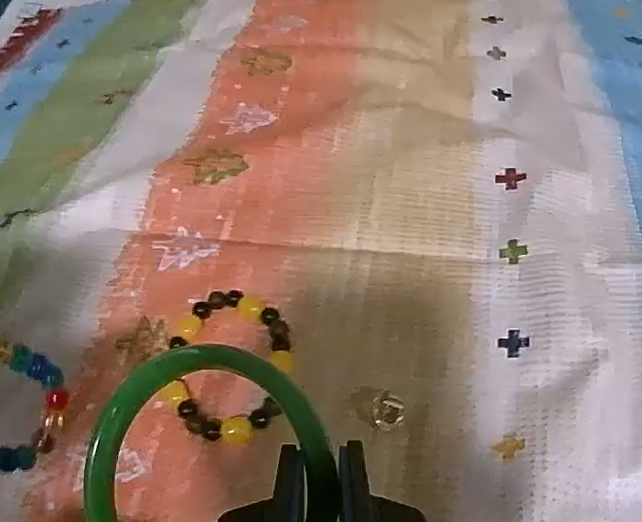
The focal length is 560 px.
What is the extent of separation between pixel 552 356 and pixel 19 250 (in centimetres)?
34.1

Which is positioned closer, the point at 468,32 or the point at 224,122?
the point at 224,122

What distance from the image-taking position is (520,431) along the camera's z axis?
23.6 cm

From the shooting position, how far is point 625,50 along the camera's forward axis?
43.6 centimetres

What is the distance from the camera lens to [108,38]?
1.815 feet

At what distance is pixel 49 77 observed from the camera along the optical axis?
52.1 centimetres

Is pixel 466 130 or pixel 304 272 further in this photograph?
pixel 466 130

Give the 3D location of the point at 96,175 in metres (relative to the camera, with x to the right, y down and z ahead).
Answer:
(-0.165, -0.066, 0.392)

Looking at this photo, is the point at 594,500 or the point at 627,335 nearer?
the point at 594,500

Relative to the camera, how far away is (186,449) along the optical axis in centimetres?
25.3

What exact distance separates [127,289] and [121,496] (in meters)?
0.127

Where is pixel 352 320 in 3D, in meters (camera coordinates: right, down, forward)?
(0.016, 0.031, 0.290)

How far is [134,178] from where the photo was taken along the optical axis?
373mm

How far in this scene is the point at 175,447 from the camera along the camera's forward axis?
0.834 feet

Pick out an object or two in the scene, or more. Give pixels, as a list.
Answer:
- multicolored bead bracelet (2,400)
- green bangle (184,454)

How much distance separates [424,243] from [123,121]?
0.274 m

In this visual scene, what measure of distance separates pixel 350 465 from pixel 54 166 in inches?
15.56

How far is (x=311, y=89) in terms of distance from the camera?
432mm
